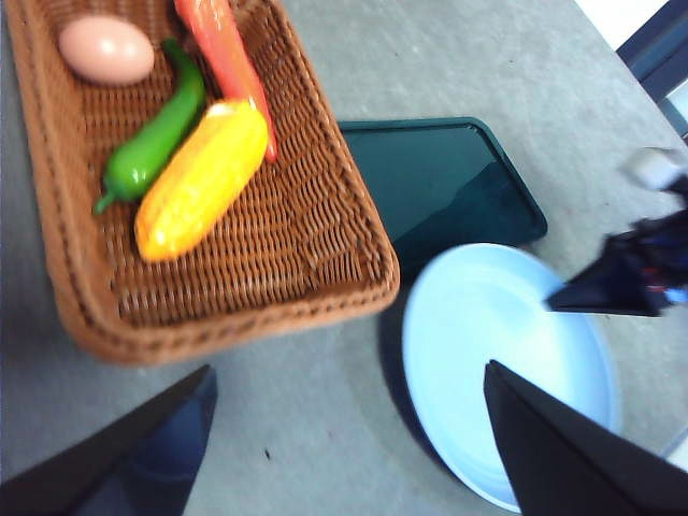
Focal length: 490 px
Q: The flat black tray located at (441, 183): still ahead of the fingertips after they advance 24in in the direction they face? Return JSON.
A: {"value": false}
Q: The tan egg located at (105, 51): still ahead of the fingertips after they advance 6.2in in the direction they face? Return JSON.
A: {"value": true}
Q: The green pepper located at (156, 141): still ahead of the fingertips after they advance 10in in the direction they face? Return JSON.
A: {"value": false}
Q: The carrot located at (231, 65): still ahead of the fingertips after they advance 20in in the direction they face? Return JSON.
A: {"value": false}
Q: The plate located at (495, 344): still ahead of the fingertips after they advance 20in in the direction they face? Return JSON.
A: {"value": false}
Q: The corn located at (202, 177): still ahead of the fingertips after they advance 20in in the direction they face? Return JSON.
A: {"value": false}
